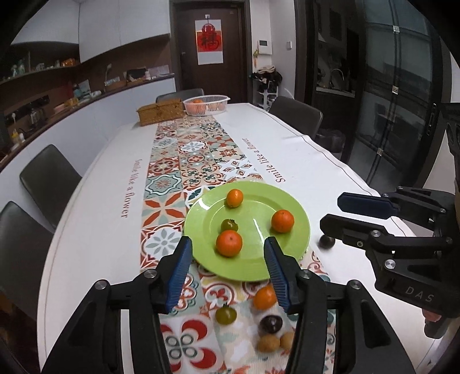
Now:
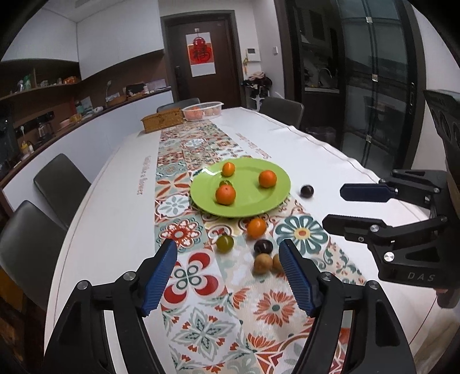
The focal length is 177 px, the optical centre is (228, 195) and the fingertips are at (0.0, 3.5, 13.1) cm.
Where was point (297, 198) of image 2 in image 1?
[314, 249]
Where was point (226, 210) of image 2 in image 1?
[229, 268]
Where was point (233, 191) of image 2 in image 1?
[239, 240]
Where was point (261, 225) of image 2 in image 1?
[272, 296]
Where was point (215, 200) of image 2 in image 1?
[215, 247]
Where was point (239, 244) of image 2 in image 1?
[243, 314]
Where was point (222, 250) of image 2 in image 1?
[222, 322]
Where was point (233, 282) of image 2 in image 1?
[233, 359]
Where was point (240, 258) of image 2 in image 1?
[242, 331]
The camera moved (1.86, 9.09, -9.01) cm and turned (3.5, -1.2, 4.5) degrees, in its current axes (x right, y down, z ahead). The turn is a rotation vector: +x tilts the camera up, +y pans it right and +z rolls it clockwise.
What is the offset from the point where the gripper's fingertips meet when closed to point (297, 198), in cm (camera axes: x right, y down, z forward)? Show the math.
In image 1: (314, 249)
Lens distortion: too large to triangulate
Estimated depth ≈ 35.1 cm
Right of the camera ≈ 14.5 cm
Down from the camera ≈ 0.6 cm
Offset = (right, down, depth) - fingertips = (14.5, 0.6, 35.1) - (0.0, 3.5, 13.1) = (14.5, -2.9, 22.0) cm
Is that point where the fingertips would close? no
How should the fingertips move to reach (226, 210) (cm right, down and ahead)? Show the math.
In image 1: (229, 268)
Lens distortion: small
Corrected for the turn = (229, 268) rotated by (-3.5, 1.2, -4.5) degrees = (239, 281)
Parallax in y = 281 - 210 = 71 px
Pixels from centre = 281 - 195 = 86 px
Depth = (focal length × move down - pixels from centre × move ahead) / parallax = (177 × 9.09 - 86 × (-9.01)) / 71 = (1608.93 - (-774.86)) / 71 = 2383.79 / 71 = 33.6 cm
Right of the camera = (x - centre x) × depth / focal length = (226 - 228) × 33.6 / 177 = -0.4 cm
Down from the camera = (y - centre y) × depth / focal length = (210 - 195) × 33.6 / 177 = 2.8 cm
Offset = (right, down, depth) - fingertips = (-0.4, 2.8, 33.6) - (0.0, 3.5, 13.1) = (-0.4, -0.7, 20.5) cm
Is that point where the fingertips would close? no
